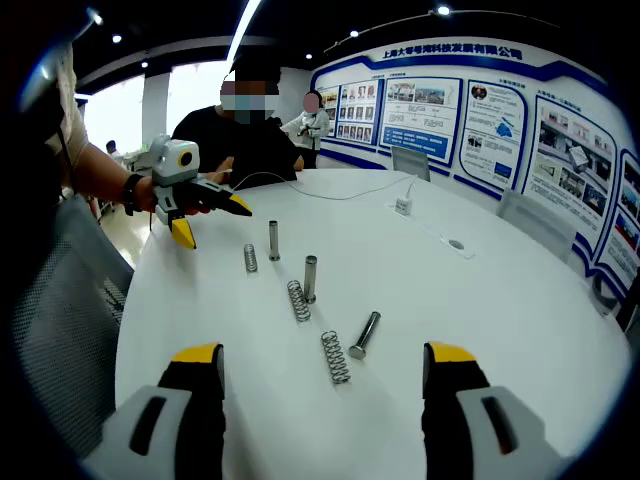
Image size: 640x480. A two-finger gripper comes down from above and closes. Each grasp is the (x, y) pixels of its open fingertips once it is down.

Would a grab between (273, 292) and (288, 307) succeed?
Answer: No

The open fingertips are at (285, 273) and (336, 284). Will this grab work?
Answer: Yes

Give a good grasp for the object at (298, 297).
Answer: [[298, 277], [319, 287]]

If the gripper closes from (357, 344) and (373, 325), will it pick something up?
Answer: No

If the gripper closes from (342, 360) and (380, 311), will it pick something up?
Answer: Yes

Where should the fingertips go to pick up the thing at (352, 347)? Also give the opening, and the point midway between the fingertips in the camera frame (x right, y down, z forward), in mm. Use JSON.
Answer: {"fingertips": [[351, 329], [380, 340]], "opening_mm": 32, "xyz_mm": [43, 89, 199]}

